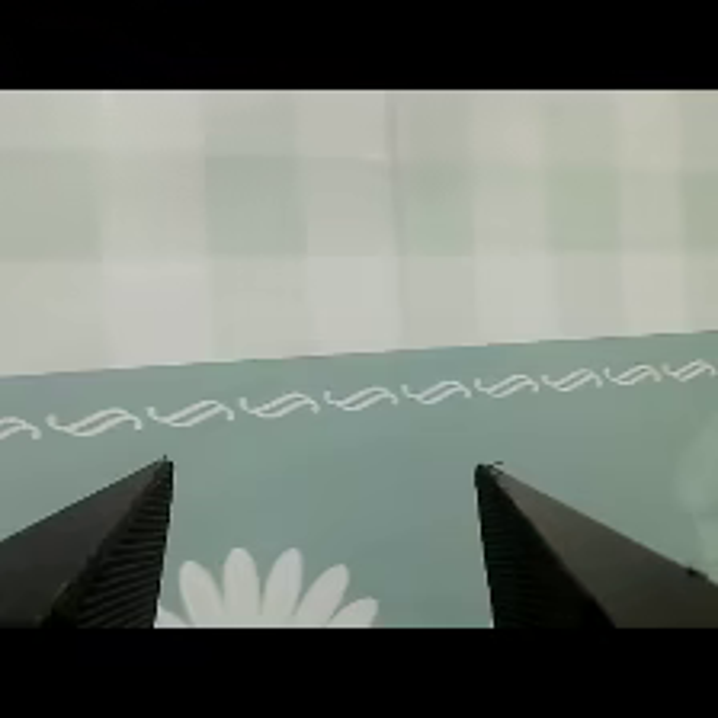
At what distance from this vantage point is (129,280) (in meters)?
0.282

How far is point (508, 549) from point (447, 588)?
23.4 centimetres

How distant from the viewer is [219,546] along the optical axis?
29.3cm

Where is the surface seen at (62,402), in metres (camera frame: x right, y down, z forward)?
(-0.097, 0.011, 0.273)

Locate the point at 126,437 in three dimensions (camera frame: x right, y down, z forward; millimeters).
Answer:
(-76, 24, 281)

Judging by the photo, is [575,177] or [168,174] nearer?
[168,174]

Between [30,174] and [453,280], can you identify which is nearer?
[30,174]

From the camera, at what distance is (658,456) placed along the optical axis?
0.372 metres

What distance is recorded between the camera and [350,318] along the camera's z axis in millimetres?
315

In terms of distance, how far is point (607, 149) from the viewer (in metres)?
0.363

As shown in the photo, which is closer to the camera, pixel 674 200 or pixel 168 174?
pixel 168 174

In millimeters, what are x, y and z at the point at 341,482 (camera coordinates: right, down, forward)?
(3, 45, 312)

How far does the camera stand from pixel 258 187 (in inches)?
11.81

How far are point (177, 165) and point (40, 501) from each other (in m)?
0.132

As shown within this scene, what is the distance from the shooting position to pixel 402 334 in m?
0.323

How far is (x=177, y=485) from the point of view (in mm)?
288

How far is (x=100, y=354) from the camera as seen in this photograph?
0.913 feet

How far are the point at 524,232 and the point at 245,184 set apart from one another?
129mm

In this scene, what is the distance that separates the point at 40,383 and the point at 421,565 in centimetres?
16.9

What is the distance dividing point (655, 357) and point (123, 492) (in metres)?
0.327

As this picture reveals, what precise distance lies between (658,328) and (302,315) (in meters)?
0.183
